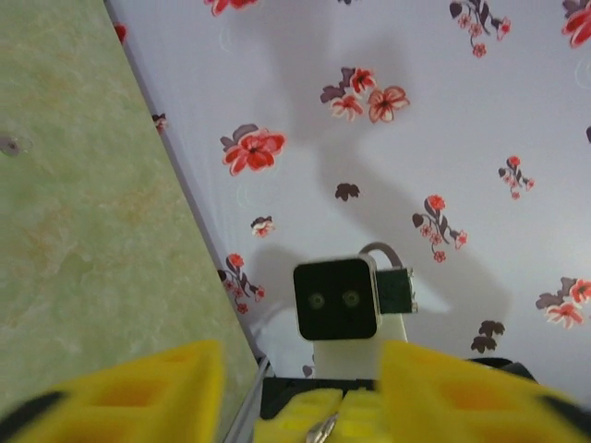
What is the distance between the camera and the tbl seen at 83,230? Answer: Approx. 38.5 cm
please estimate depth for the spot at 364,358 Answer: Approx. 18.9 cm
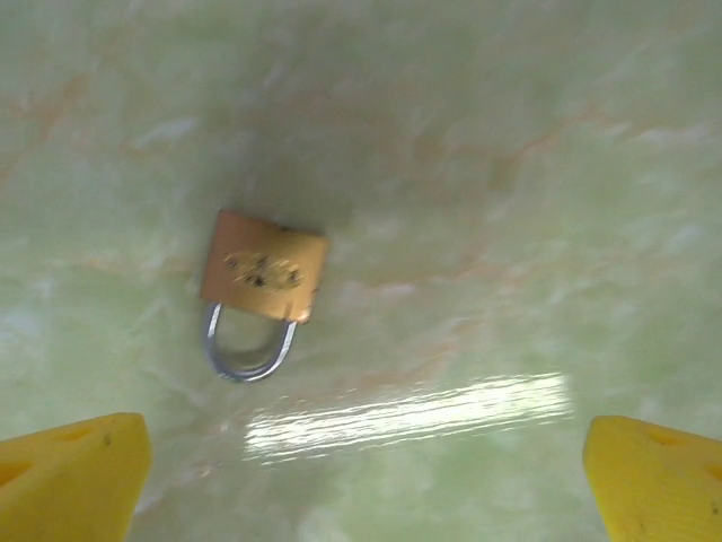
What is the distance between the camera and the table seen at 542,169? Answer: Approx. 21.5 cm
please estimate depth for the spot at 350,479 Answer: Approx. 21.7 cm
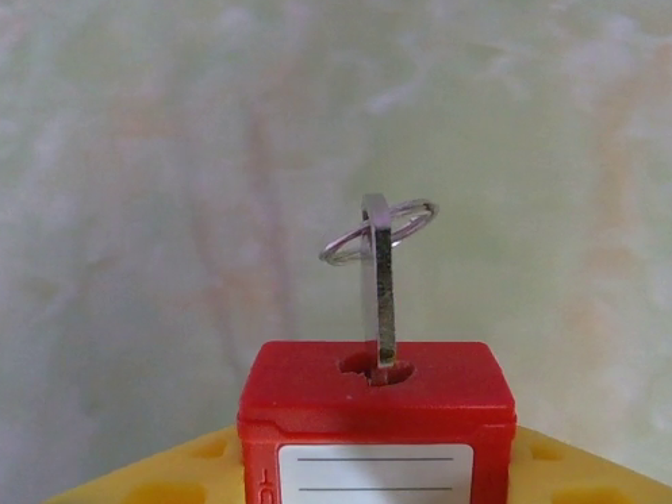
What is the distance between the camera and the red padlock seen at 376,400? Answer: Approx. 7.1 cm
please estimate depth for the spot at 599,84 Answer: Approx. 13.4 cm
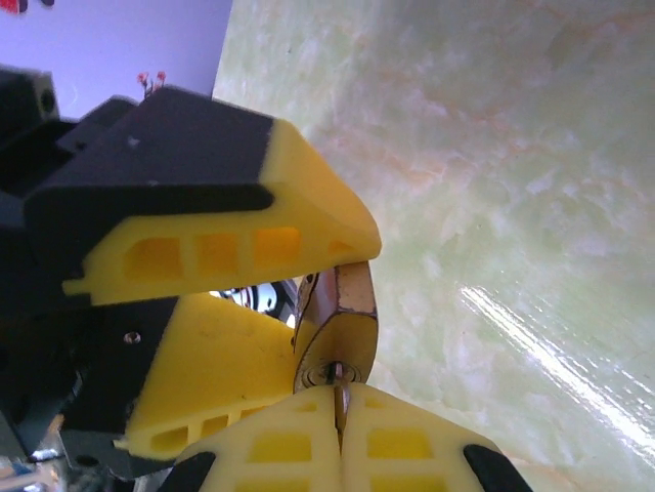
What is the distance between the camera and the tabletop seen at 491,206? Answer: Approx. 21.7 cm
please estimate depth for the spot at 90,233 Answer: Approx. 6.5 cm
